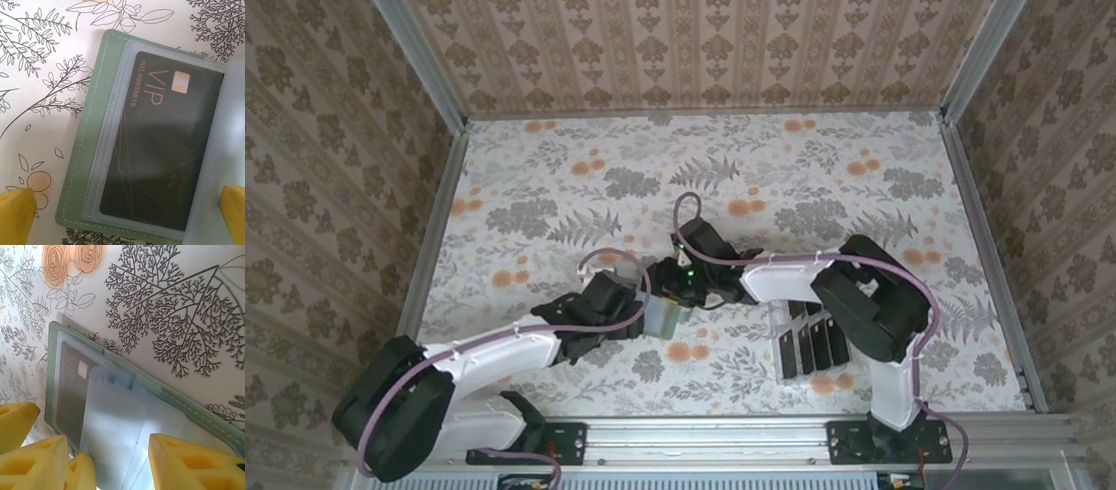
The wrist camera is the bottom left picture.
Is the card at [69, 393] inside 1in of the manipulator's finger tips?
=> Nope
tool tip to the bowed sleeves at [115, 434], distance please
=> The gap from the gripper tips to the bowed sleeves at [115, 434] is around 0.8in.
